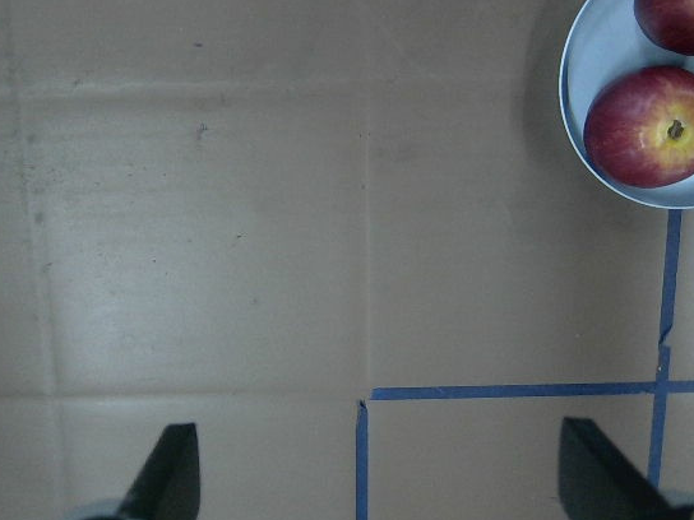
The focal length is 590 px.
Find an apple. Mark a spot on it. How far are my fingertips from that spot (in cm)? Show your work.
Where the fingertips would meet: pixel (375, 436), depth ≈ 16.0 cm
Apple: pixel (653, 126), depth ≈ 36.5 cm
Forward = object depth - fingertip depth = 36.5 - 16.0 = 20.5 cm
Right of the fingertips ≈ 18.7 cm
Down from the fingertips ≈ -11.8 cm
Distance = √(forward² + right² + down²) = √(20.5² + 18.7² + (-11.8)²) = 30.2 cm
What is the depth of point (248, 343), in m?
0.459
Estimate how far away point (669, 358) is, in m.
0.464
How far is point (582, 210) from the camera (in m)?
0.444
